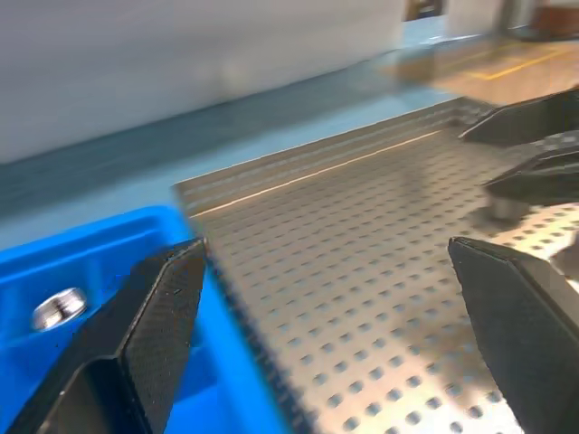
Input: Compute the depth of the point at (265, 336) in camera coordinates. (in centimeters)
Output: about 24.2 centimetres
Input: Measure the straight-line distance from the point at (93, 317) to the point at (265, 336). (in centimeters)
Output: about 18.9 centimetres
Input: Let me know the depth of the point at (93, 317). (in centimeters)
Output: about 6.4 centimetres
